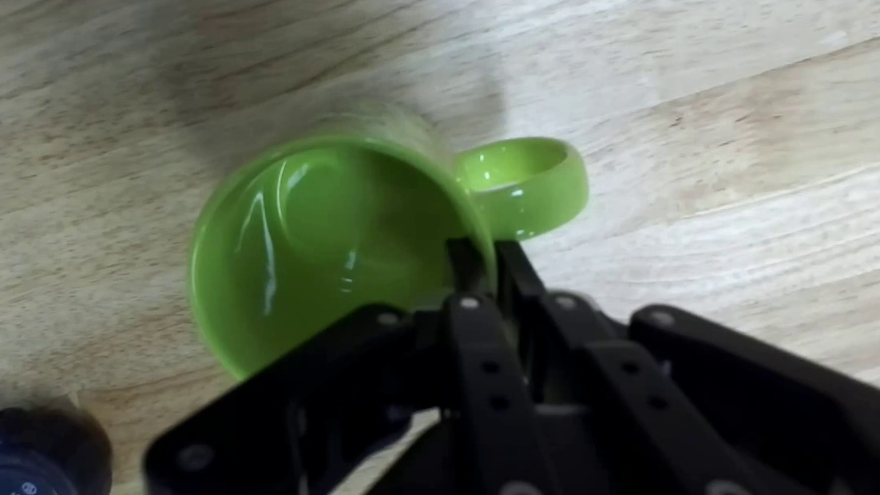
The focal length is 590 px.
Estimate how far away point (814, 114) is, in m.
0.24
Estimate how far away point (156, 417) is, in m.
0.29
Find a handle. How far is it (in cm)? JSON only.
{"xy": [546, 186], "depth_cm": 18.1}
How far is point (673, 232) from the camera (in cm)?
25.9
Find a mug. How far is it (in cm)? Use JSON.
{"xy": [330, 220], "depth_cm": 24.4}
